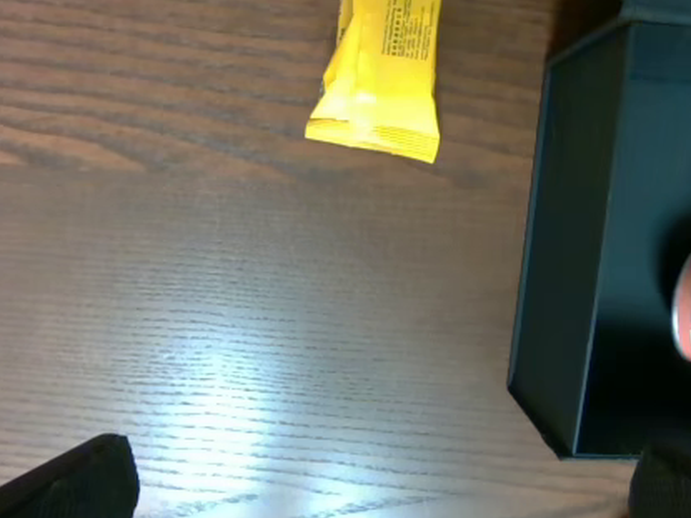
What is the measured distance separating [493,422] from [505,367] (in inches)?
1.33

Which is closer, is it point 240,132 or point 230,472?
point 240,132

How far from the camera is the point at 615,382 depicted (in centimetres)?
30.1

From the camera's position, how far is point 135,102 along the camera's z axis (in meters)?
0.282

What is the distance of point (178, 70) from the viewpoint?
0.918ft

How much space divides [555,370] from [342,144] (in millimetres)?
149

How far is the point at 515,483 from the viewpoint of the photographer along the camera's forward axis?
312 mm

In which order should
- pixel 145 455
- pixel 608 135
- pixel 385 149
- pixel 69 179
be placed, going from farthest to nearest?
pixel 145 455 > pixel 69 179 > pixel 385 149 > pixel 608 135

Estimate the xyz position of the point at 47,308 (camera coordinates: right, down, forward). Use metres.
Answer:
(-0.159, 0.027, 0.297)

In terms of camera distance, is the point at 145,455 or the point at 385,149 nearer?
the point at 385,149

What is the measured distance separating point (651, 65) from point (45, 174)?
30.7 centimetres

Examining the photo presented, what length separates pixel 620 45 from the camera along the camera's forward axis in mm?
208

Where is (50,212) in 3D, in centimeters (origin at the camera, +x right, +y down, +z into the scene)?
(-15.2, -2.4, 29.0)

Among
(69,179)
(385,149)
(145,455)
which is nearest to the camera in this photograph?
(385,149)

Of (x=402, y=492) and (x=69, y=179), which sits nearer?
(x=69, y=179)

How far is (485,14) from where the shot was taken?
0.275m

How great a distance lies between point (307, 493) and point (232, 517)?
4.6 centimetres

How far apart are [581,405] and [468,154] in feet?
0.454

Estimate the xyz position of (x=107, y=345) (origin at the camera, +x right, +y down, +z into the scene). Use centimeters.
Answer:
(-12.9, 4.7, 30.0)

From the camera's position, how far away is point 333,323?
29.9 cm

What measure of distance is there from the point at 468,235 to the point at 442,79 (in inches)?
3.27

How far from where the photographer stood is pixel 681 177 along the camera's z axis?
0.934 feet

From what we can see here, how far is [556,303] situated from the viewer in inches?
9.85
